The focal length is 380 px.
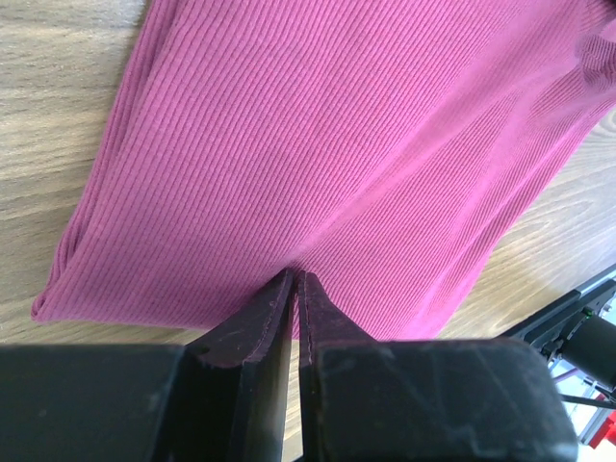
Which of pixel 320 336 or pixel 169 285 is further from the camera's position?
pixel 169 285

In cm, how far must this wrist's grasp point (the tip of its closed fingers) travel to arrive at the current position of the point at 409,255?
5.1

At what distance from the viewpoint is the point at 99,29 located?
0.281ft

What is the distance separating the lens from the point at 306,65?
0.10m

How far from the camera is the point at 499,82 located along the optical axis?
0.14 meters

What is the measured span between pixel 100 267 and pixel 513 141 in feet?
0.56

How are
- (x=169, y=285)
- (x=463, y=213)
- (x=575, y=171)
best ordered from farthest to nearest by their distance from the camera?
(x=575, y=171)
(x=463, y=213)
(x=169, y=285)

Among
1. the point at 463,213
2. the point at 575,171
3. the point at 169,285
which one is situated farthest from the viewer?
the point at 575,171

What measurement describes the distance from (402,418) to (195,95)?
86 mm

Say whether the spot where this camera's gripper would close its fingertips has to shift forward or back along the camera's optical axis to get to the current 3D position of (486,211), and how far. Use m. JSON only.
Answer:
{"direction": "forward", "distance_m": 0.032}

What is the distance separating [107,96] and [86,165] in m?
0.02

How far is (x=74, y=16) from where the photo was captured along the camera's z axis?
82 mm

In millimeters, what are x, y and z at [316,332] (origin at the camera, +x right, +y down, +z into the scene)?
(1, 21, 84)

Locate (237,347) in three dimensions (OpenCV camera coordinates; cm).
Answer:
(-1.5, 2.2, 7.4)

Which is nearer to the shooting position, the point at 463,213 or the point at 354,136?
the point at 354,136

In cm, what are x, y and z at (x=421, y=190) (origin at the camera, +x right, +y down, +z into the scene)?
(4.5, -1.9, 15.2)

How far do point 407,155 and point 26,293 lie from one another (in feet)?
0.42

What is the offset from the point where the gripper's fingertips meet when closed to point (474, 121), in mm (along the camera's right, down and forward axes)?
(72, -62, 0)

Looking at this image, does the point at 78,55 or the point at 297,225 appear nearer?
the point at 78,55

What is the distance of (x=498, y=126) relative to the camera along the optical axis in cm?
15.6

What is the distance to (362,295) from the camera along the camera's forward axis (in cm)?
16.0

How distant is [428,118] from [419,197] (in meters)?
0.03

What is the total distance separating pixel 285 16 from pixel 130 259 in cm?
7.5

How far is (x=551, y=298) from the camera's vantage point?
0.37 metres

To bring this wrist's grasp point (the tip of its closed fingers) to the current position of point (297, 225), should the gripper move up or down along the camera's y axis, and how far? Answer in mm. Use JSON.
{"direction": "up", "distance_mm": 20}

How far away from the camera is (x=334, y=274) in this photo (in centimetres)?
14.9

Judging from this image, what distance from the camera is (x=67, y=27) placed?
3.25 inches
